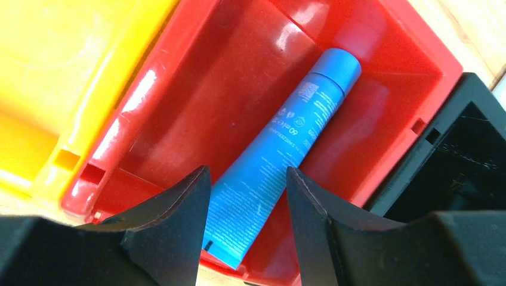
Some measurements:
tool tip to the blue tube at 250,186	1.4 cm
